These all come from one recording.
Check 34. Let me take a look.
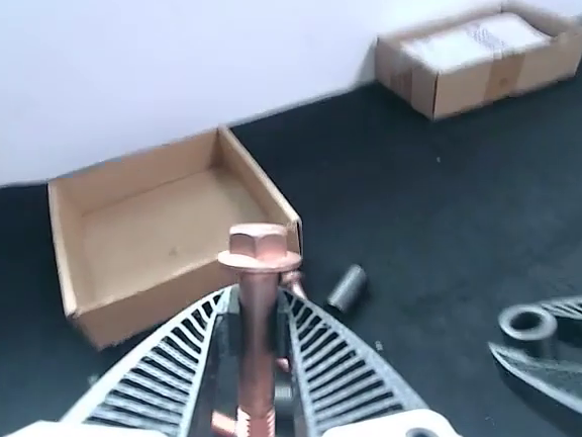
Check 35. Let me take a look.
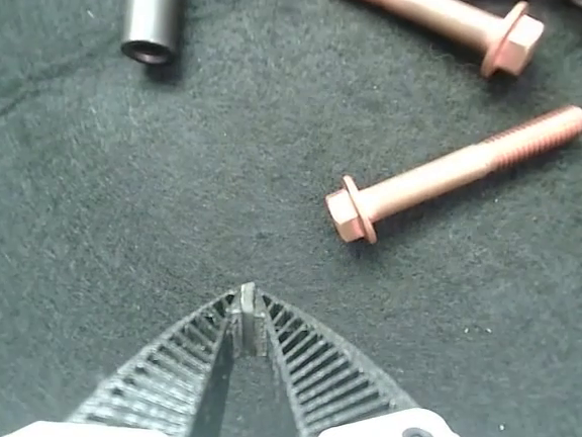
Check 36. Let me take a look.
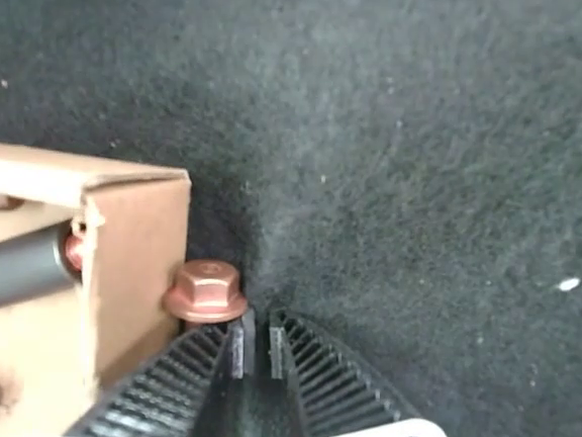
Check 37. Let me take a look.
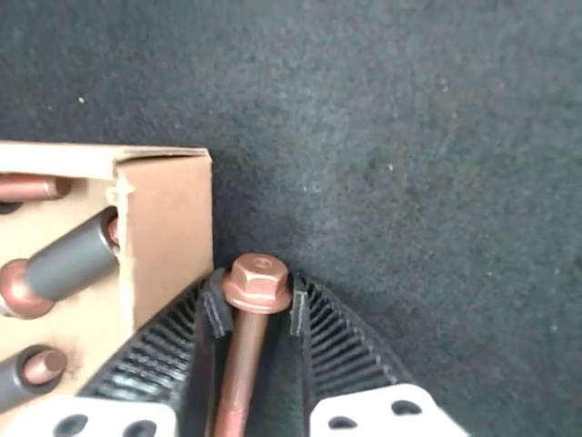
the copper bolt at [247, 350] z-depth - 0.124 m.
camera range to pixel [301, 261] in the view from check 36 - 0.138 m.
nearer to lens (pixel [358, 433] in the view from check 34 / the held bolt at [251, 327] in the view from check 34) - Pixel [358, 433] in the view from check 34.
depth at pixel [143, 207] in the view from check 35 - 0.157 m.
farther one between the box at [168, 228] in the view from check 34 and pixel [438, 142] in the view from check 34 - Pixel [438, 142] in the view from check 34.
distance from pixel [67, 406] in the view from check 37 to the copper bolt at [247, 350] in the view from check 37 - 0.058 m.
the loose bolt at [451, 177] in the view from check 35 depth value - 0.125 m.
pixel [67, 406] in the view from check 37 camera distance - 0.074 m.
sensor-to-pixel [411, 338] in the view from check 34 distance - 0.288 m.
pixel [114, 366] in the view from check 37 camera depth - 0.086 m.
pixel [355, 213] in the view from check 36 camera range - 0.129 m.
